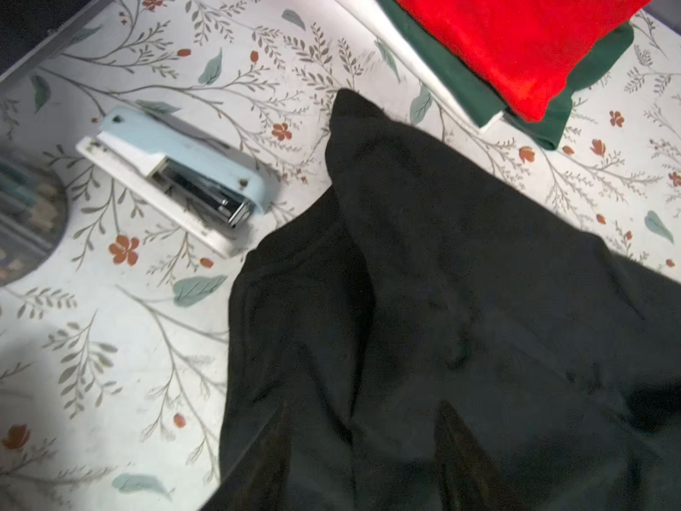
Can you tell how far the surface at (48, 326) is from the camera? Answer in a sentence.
Measured from the camera, the surface at (48, 326) is 180 millimeters away.
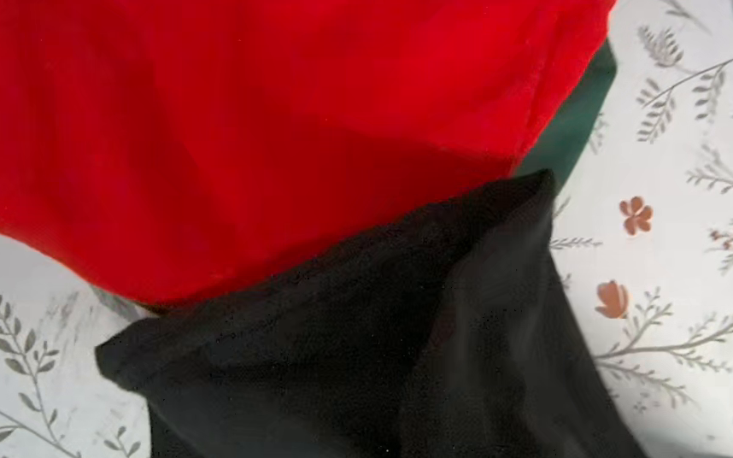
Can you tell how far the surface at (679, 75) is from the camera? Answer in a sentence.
Measured from the camera, the surface at (679, 75) is 272 millimeters away.
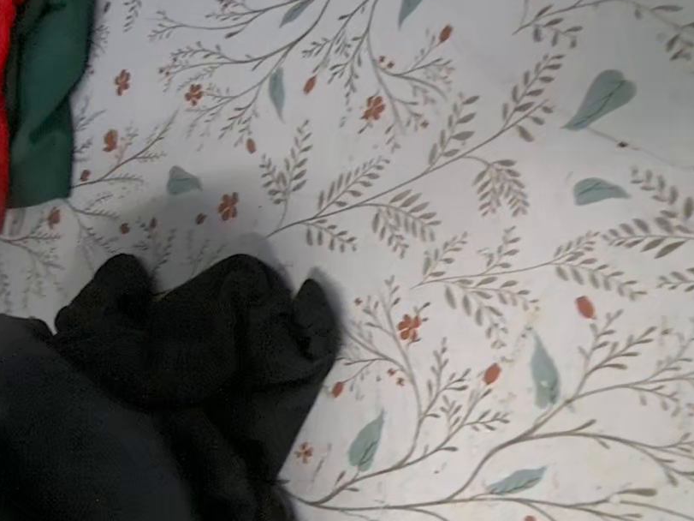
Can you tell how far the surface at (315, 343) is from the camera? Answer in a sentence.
Measured from the camera, the surface at (315, 343) is 295 millimeters away.
